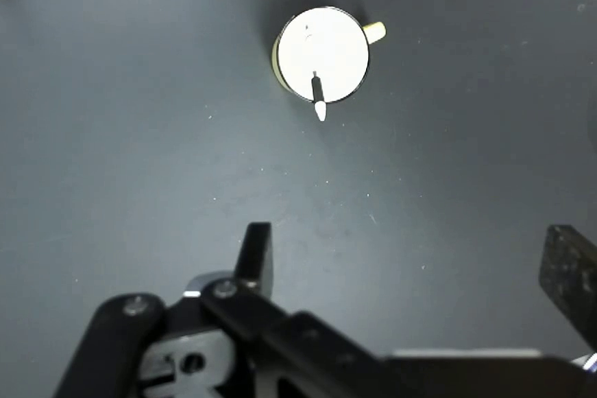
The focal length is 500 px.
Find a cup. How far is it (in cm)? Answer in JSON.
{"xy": [336, 47], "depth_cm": 50.3}
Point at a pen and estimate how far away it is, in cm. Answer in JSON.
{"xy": [317, 91], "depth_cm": 50.0}
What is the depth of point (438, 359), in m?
0.094
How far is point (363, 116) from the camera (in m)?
0.612
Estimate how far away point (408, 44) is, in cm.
60.7
